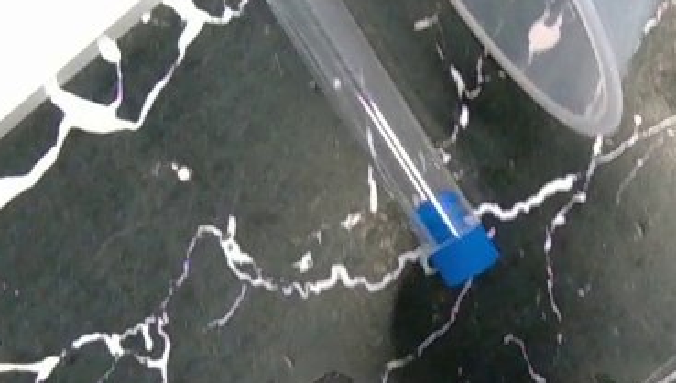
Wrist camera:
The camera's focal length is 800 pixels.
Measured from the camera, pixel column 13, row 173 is 193 mm away.
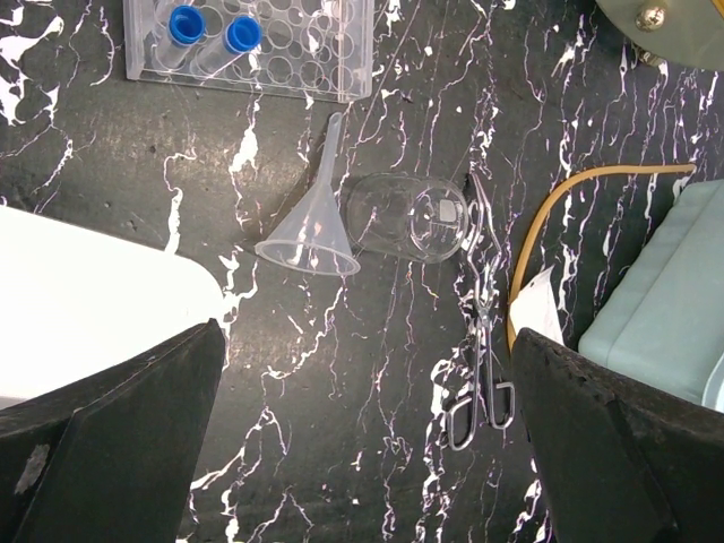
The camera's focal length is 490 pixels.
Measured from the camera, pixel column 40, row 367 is 255 mm away.
